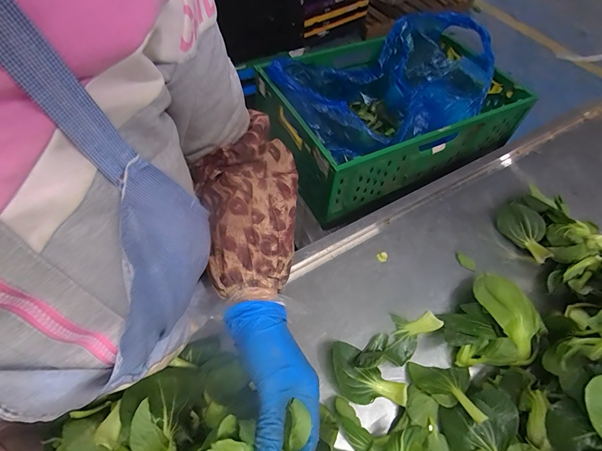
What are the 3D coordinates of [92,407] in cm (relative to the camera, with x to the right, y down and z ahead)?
(-21.6, 18.9, 33.8)

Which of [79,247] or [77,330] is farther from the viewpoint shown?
[77,330]

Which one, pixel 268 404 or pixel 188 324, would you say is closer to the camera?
pixel 268 404

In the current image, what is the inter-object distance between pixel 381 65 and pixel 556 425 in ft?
2.86

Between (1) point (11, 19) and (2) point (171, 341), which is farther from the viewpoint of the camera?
(2) point (171, 341)

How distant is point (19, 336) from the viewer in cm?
18.4

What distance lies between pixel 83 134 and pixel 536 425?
0.48m

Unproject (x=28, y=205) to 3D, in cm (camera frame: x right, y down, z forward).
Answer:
(-12.9, -1.0, 15.5)

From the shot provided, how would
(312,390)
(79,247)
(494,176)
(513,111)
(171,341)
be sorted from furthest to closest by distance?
(513,111)
(494,176)
(171,341)
(312,390)
(79,247)

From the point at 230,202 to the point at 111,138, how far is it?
16.1cm

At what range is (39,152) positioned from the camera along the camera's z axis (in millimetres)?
150

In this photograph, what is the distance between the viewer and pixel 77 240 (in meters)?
0.18

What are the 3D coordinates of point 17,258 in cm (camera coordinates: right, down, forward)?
(-13.7, 1.6, 15.8)

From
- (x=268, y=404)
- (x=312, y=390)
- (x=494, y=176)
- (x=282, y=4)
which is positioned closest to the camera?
(x=268, y=404)

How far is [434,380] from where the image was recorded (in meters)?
0.39

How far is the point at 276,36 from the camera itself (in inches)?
49.31

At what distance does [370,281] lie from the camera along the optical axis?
47.8cm

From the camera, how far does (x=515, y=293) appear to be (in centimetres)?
42.8

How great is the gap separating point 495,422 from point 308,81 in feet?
2.62

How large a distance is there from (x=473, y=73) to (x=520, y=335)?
2.408 ft

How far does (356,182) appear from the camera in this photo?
69.1cm

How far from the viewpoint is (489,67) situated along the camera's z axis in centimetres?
82.8

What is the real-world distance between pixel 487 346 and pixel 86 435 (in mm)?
453
